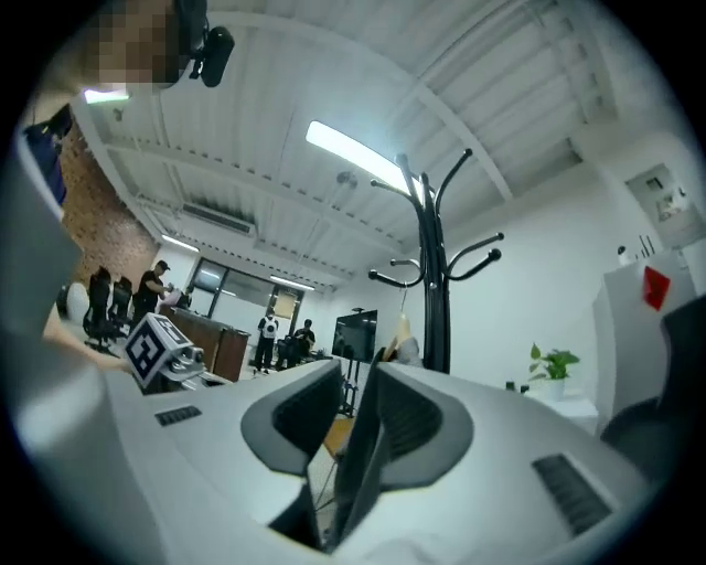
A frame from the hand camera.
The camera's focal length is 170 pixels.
Prompt: How much more distant than point (x=481, y=170) is point (x=265, y=334)?
Response: About 2.56 metres.

Prompt: How much more distant than point (x=412, y=182) is point (x=396, y=221)?
Response: About 1.90 metres.

Prompt: How much more distant than point (x=357, y=351) is point (x=288, y=354)?
Response: About 0.76 metres.

Prompt: What distance separates point (x=250, y=224) from the camera?
Response: About 2.39 metres.

